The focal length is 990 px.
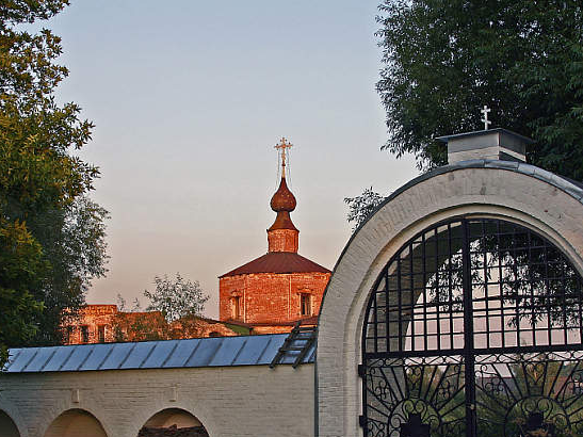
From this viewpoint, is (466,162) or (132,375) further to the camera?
(132,375)

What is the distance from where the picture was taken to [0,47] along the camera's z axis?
14.6 metres

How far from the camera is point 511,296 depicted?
40.7ft

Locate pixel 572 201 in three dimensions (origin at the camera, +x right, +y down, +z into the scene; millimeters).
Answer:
(3309, -193, 11679)

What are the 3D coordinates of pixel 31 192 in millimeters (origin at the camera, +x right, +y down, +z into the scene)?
(-3360, -336, 12823)

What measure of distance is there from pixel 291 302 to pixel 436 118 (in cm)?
2999

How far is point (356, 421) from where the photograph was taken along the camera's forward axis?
1310cm

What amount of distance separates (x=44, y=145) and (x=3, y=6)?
2914 millimetres

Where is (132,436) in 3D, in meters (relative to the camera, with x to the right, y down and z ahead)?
(-2.51, 3.44, 15.51)

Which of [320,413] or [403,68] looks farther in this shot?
[403,68]

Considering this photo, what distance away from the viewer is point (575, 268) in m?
11.7

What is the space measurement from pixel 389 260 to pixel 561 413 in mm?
2981

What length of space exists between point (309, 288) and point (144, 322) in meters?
17.7

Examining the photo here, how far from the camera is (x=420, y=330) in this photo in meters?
15.7

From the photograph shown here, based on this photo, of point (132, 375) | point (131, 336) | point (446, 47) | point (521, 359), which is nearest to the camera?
point (521, 359)

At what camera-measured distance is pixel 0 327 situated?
1303 cm

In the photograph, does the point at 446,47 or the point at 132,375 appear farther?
the point at 446,47

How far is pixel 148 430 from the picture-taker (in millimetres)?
15623

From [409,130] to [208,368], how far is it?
8.37 meters

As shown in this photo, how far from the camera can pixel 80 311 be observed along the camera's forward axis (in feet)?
105

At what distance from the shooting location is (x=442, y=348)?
42.5 ft

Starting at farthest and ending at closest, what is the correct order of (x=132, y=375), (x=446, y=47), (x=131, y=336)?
(x=131, y=336) > (x=446, y=47) > (x=132, y=375)

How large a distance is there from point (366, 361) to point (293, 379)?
4.13 ft
